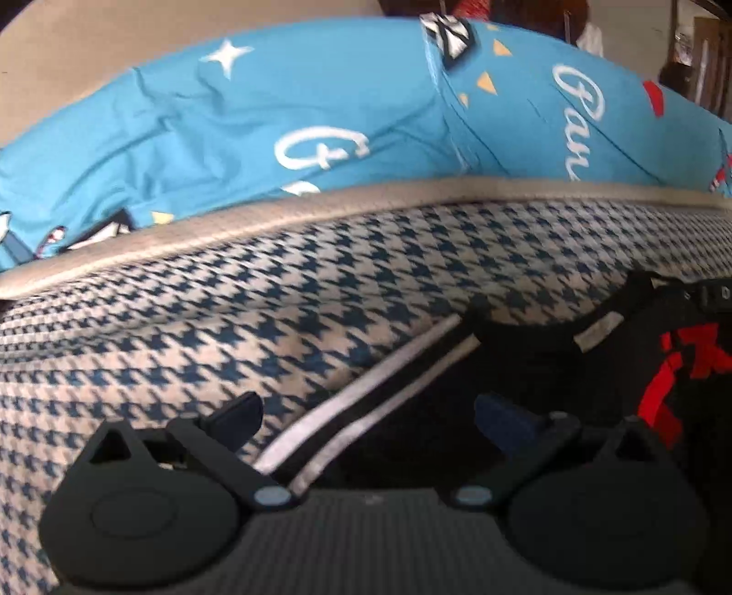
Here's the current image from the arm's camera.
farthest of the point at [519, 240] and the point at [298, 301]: point at [519, 240]
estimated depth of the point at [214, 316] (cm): 19.5
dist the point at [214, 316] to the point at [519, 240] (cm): 23.1
